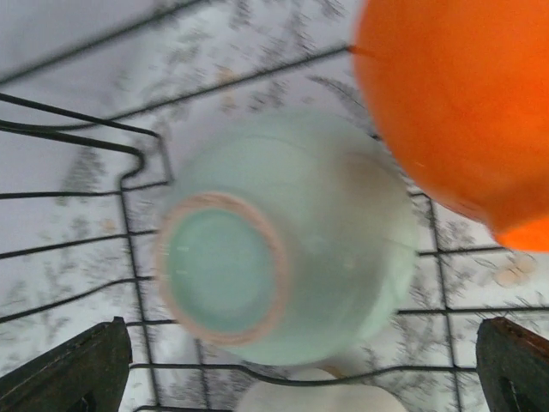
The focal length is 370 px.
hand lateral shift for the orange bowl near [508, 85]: Right 0.039 metres.
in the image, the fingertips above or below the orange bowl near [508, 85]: Below.
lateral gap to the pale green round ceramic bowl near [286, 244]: Left 0.005 metres.
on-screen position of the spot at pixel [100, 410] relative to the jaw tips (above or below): Below.
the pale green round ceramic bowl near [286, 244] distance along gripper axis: 0.028 metres.
